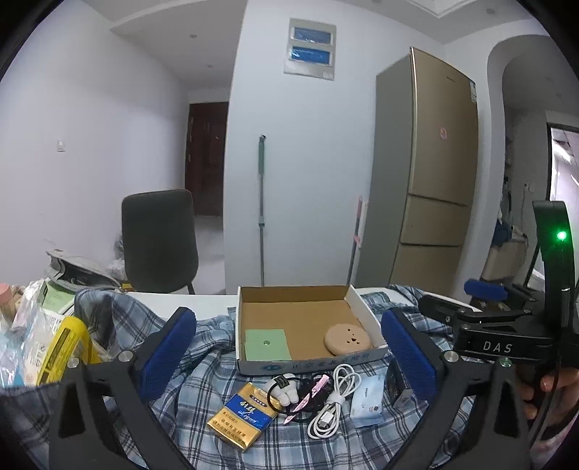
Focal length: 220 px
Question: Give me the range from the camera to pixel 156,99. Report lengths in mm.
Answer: 2063 millimeters

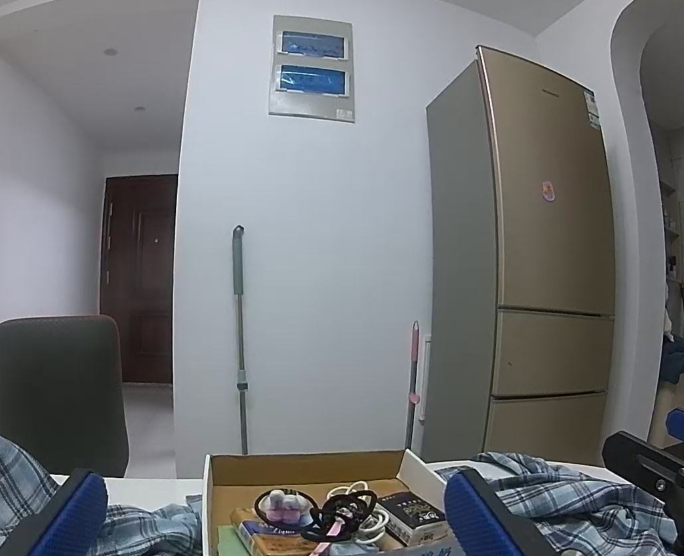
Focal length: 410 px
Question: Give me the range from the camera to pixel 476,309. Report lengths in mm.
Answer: 1202 millimeters

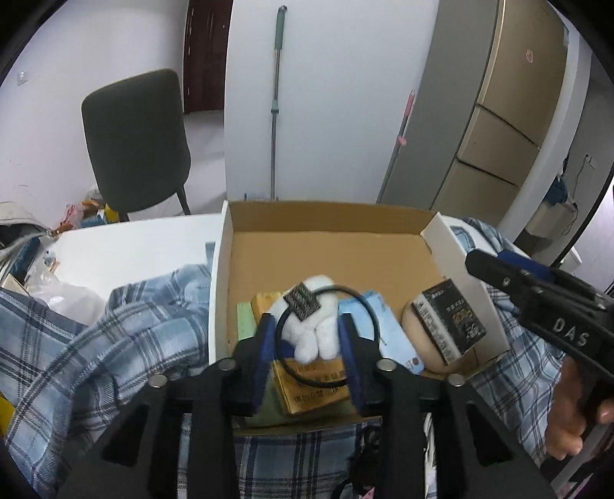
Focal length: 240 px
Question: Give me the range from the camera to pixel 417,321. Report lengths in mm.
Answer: 177 millimeters

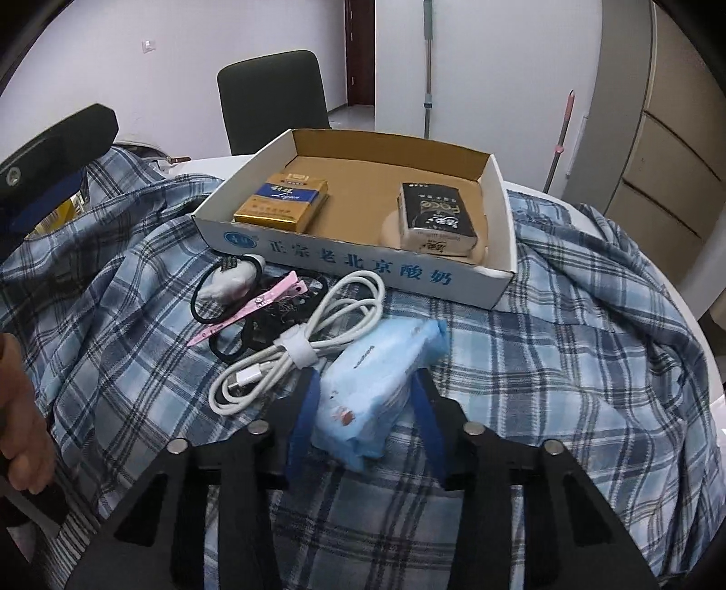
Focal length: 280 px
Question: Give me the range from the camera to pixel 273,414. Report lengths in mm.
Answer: 86 millimeters

